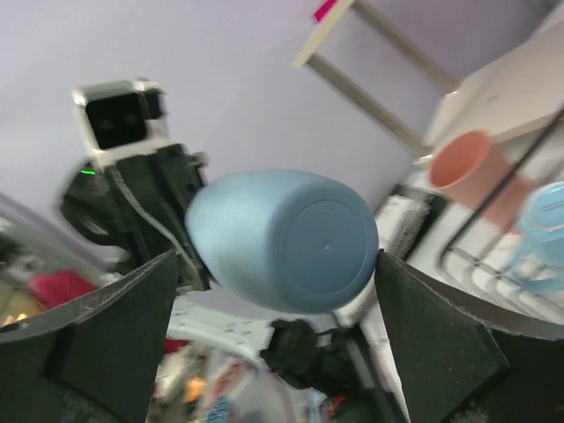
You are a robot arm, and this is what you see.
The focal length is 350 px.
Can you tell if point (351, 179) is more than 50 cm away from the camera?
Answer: yes
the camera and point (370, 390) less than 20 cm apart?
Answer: no
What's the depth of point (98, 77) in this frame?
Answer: Depth: 67.0 cm.
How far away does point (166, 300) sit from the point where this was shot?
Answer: It's roughly 13.2 cm from the lens.
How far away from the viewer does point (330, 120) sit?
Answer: The camera is 73.2 cm from point (330, 120).
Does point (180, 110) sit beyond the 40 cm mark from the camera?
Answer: yes
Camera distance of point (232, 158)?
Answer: 74.0 cm, roughly.
